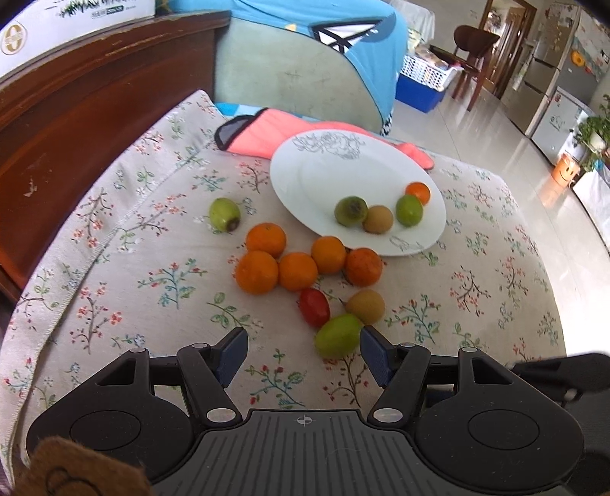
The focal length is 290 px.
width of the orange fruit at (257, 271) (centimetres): 3.2
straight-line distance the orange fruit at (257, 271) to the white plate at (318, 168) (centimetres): 17.0
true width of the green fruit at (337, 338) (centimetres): 3.5
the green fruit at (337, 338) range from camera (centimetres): 18.3
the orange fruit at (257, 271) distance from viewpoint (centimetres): 20.3
